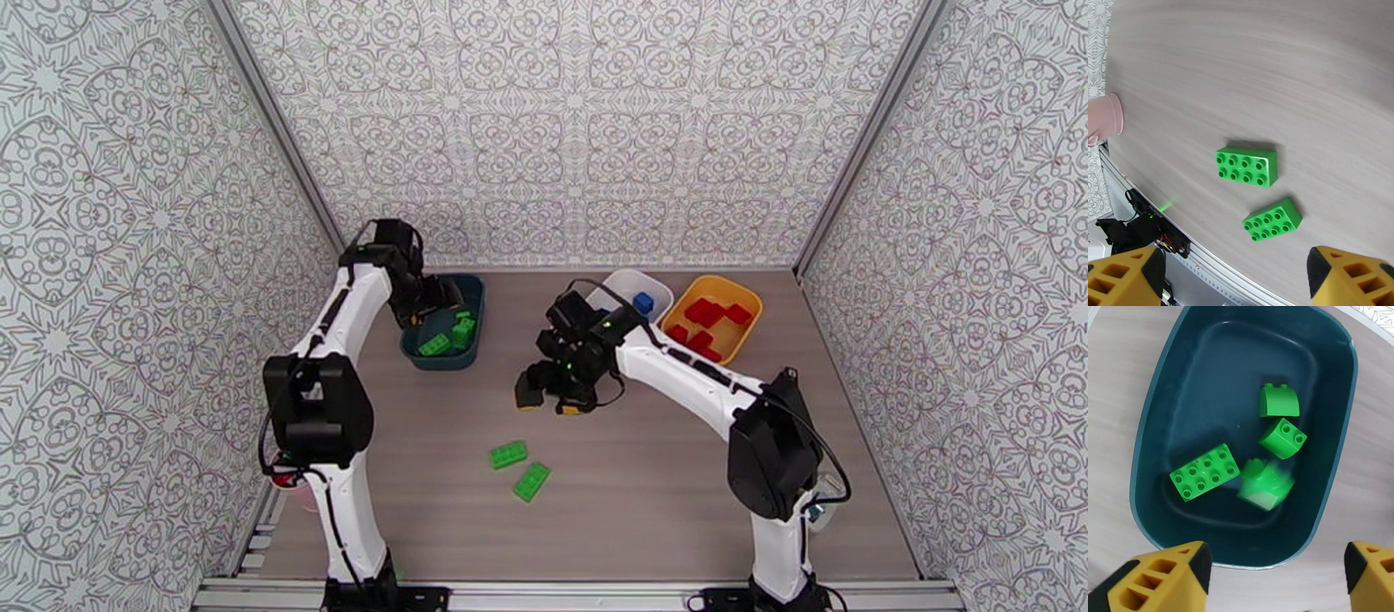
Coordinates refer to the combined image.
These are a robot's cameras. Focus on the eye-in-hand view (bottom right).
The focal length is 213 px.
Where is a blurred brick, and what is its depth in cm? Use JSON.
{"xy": [1265, 484], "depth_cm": 19.5}
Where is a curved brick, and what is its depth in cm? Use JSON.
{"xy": [1279, 402], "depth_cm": 18.9}
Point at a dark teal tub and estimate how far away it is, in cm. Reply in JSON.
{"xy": [1214, 371], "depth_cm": 19.3}
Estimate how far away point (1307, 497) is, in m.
0.198
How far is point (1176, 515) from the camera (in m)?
0.196
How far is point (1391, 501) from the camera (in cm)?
29.5
